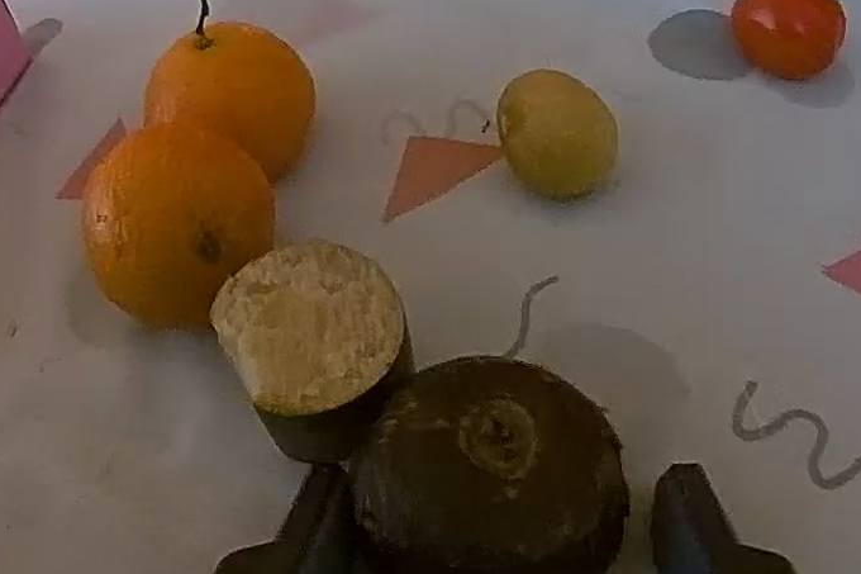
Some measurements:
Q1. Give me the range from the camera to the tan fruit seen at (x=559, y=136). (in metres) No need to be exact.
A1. 0.16 metres

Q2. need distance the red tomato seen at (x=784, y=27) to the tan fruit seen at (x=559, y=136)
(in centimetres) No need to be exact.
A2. 8 centimetres

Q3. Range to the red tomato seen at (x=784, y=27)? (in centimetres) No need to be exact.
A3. 18 centimetres

